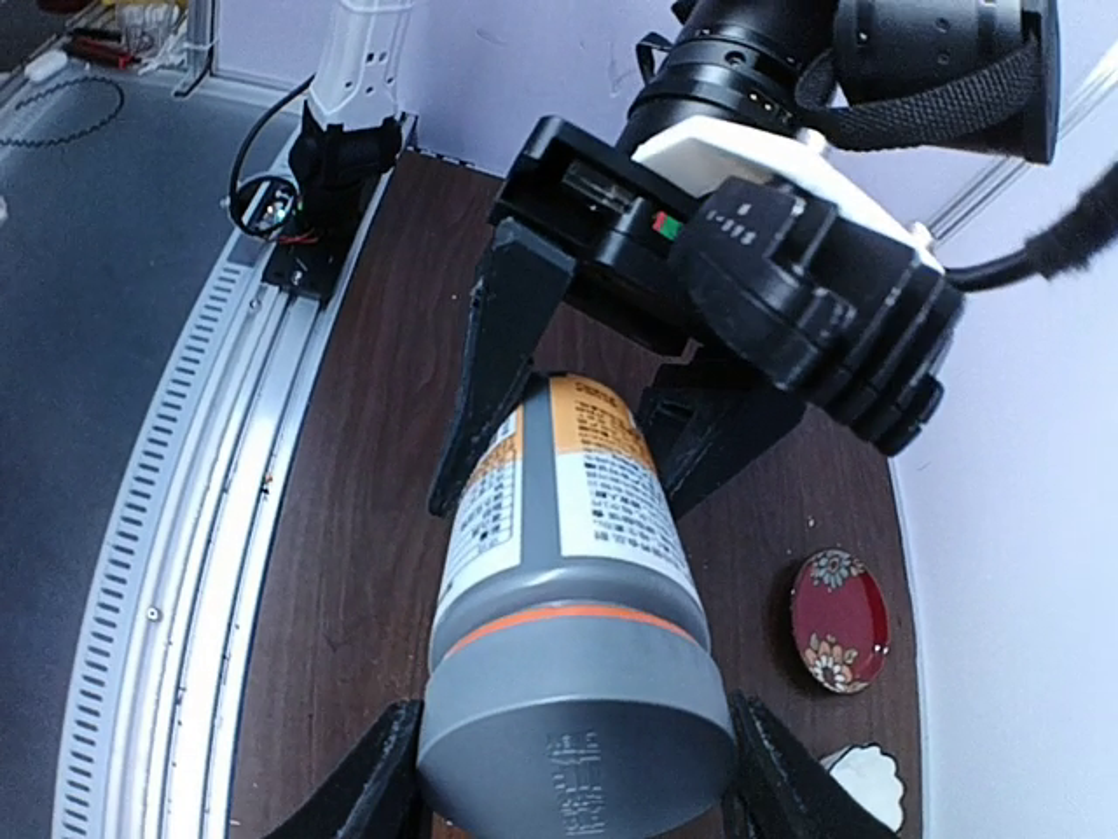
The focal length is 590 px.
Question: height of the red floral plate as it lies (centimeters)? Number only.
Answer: 1.8

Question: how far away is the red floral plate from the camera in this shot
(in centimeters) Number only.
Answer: 56.5

